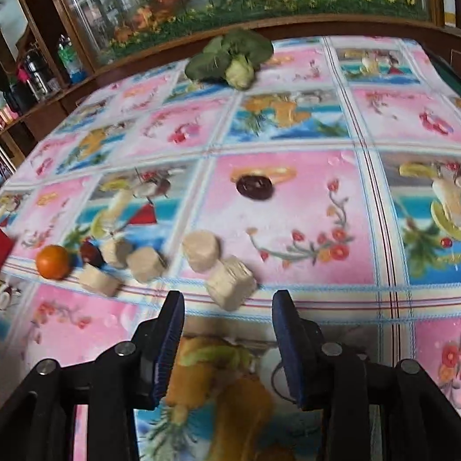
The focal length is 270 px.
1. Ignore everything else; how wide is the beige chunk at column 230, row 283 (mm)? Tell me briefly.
Approximately 25 mm.
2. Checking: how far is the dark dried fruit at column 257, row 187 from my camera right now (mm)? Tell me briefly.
About 191 mm.
